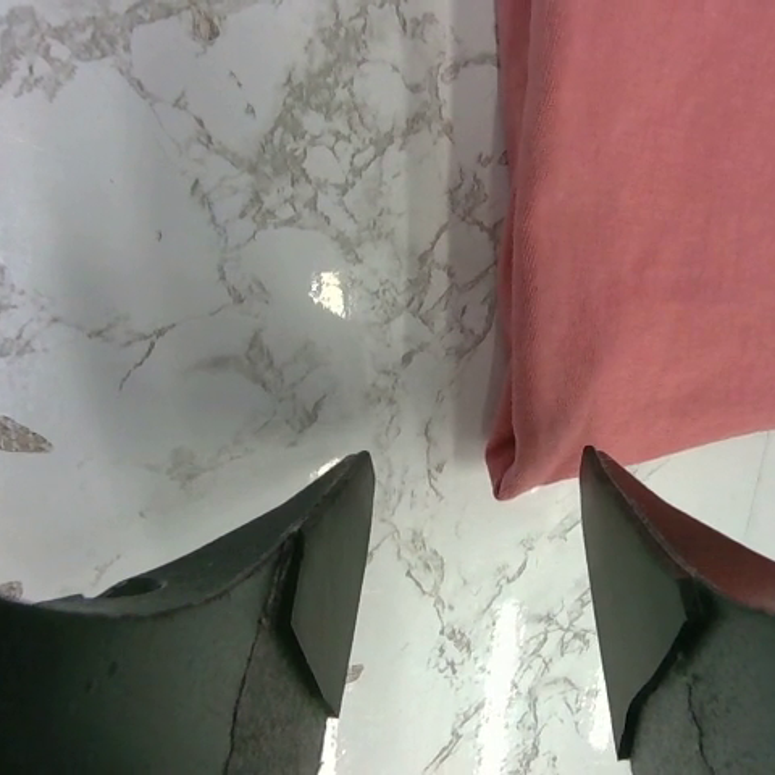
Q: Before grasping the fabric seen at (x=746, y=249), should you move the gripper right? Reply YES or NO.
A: YES
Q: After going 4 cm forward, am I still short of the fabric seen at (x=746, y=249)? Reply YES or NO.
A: YES
